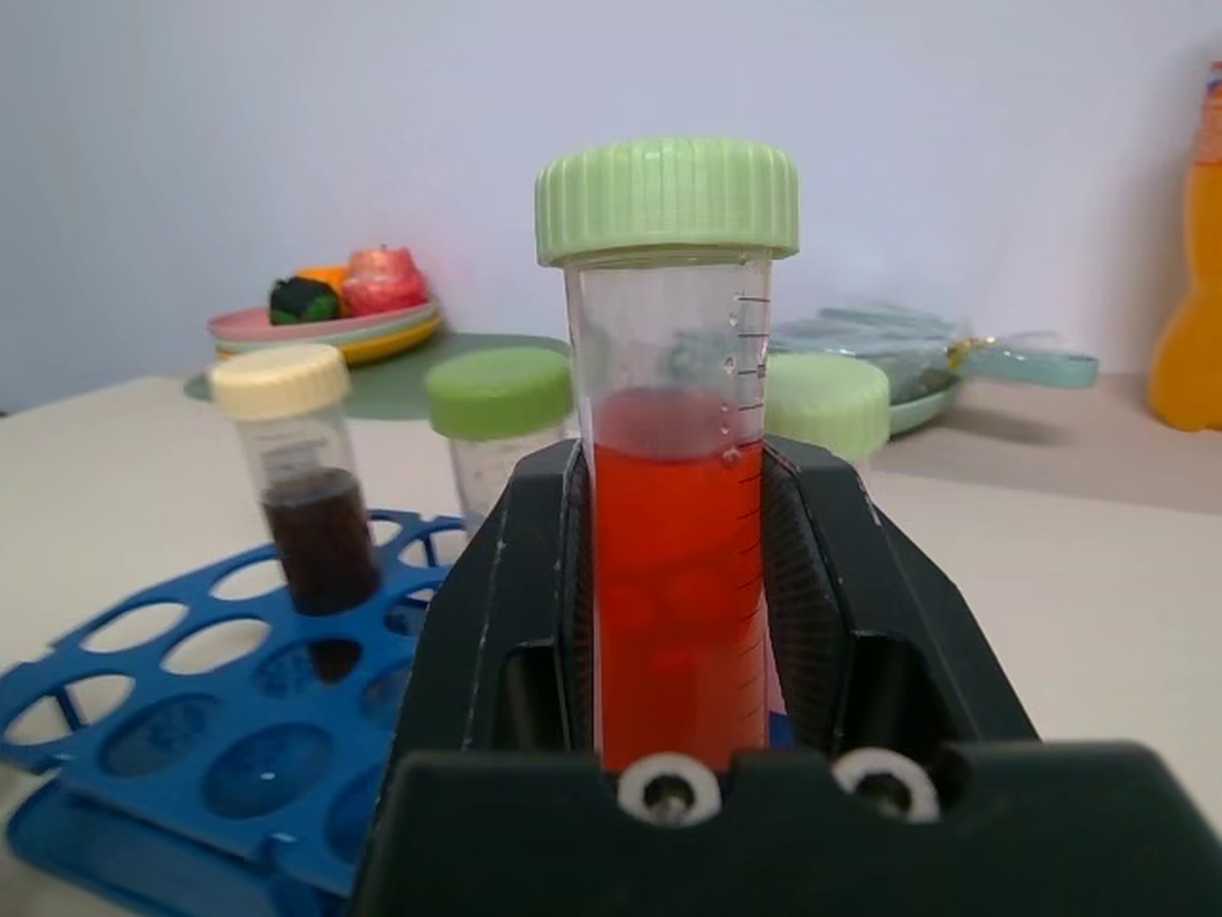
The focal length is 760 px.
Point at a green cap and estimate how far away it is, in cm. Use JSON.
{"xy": [671, 213], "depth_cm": 7.7}
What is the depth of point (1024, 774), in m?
0.054
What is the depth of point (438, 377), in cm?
17.7
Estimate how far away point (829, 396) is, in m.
0.126
